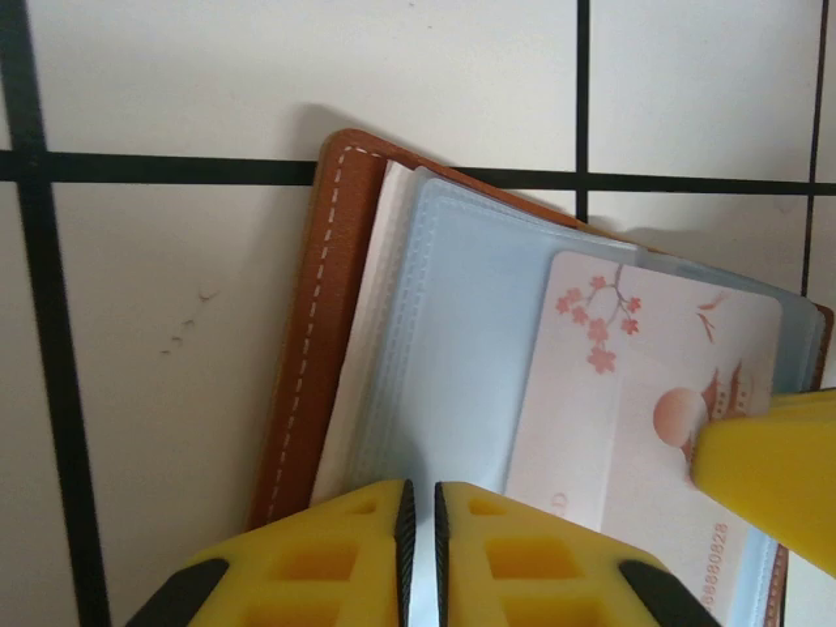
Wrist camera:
TCP aim correction toward the card at [648, 355] = Right by 48 mm, then up by 16 mm
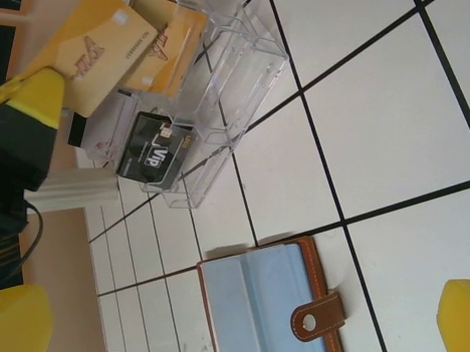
TCP aim correction toward the tan credit card at [104, 35] = Left by 94 mm, then up by 26 mm
